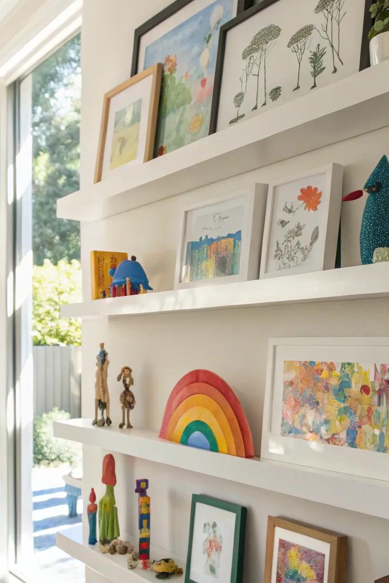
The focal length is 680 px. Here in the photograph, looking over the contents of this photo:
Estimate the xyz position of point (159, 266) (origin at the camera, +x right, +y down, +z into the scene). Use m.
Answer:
(-0.09, -0.06, 1.72)

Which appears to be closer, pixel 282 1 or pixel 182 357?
pixel 282 1

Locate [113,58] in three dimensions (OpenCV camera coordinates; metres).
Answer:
(-0.23, -0.66, 1.95)

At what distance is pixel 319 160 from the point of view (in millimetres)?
1274

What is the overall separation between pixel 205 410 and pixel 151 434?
265 millimetres

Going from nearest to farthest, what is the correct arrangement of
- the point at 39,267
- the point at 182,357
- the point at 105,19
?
the point at 182,357 → the point at 105,19 → the point at 39,267

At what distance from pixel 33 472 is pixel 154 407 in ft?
3.90

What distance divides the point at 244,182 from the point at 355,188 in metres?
0.31

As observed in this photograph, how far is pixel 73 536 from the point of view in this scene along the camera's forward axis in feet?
6.22

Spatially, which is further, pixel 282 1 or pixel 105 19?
pixel 105 19

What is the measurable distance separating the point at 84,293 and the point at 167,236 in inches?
17.5

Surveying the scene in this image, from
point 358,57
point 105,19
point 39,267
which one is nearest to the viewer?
point 358,57

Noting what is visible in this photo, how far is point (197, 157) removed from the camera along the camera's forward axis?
4.47 ft

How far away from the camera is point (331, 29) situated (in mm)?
1215

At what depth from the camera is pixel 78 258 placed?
2386mm

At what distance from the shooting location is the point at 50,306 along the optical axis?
8.57ft

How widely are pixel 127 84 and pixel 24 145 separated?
1.14 meters

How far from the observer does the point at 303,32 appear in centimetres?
128

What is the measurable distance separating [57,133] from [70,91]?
0.16 m

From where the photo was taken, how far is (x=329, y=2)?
1224mm

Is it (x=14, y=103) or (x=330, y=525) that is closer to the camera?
(x=330, y=525)

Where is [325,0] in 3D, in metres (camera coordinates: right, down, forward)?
(0.23, -0.52, 1.23)

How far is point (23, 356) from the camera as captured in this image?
2766 mm
